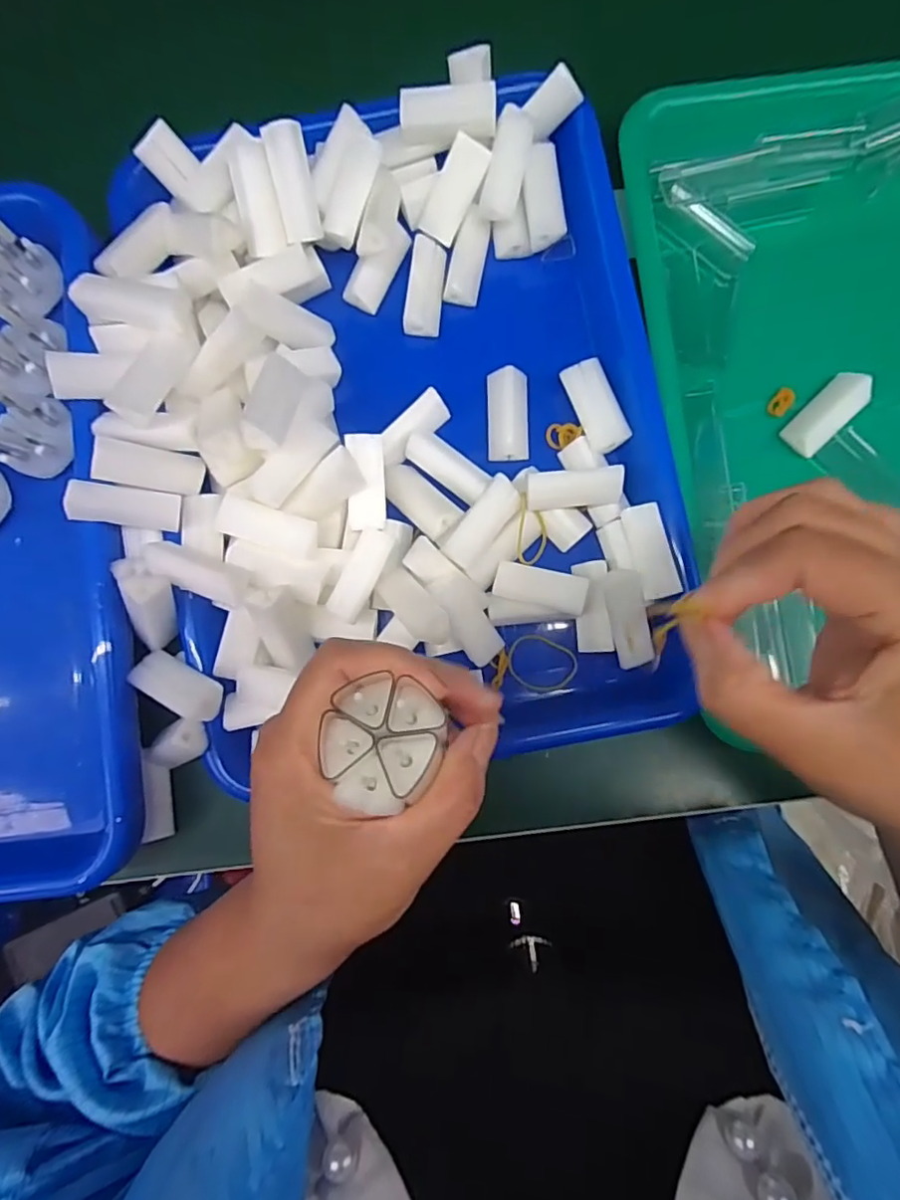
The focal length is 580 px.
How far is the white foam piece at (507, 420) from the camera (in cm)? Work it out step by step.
Edges: (506, 365), (509, 462)
True size ≈ 5.0 cm
Size in pixels = √((509 − 506)² + (462 − 365)²) = 97 px
Distance = focal length × true size / size in pixels = 580 × 5.0 / 97 = 29.9 cm
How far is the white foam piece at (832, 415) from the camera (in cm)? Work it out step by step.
Edges: (869, 374), (792, 451)
True size ≈ 5.6 cm
Size in pixels = √((869 − 792)² + (451 − 374)²) = 109 px
Distance = focal length × true size / size in pixels = 580 × 5.6 / 109 = 29.8 cm
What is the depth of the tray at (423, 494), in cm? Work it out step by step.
Edges: (455, 52), (603, 737)
True size ≈ 34.9 cm
Size in pixels = √((603 − 455)² + (737 − 52)²) = 701 px
Distance = focal length × true size / size in pixels = 580 × 34.9 / 701 = 28.9 cm
